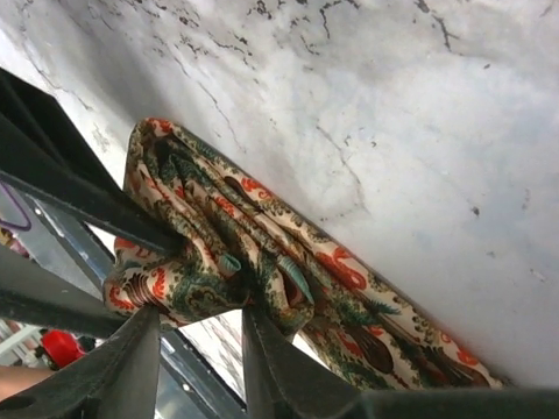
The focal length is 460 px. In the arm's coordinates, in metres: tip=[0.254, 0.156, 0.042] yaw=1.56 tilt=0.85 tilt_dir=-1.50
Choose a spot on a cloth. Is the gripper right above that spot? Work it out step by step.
Cloth: at (250, 253)
Going straight down, the gripper lands at: (200, 313)
Error right in the image ~ 0.006 m
Error up in the image ~ 0.024 m
Image right, in the arm's axes = (cos(yaw), sin(yaw)) = (cos(1.56), sin(1.56)) = (0.011, 1.000)
Image up, in the arm's axes = (-sin(yaw), cos(yaw)) = (-1.000, 0.011)
Move = error right * image right + error up * image up = 0.006 * (0.011, 1.000) + 0.024 * (-1.000, 0.011) = (-0.024, 0.006) m
Goal = tip + move = (0.254, 0.156) + (-0.024, 0.006) = (0.230, 0.162) m
Distance to move = sqrt((-0.024)**2 + 0.006**2) = 0.025 m
Lined up (within 0.02 m)? 0.025 >= 0.02, so no
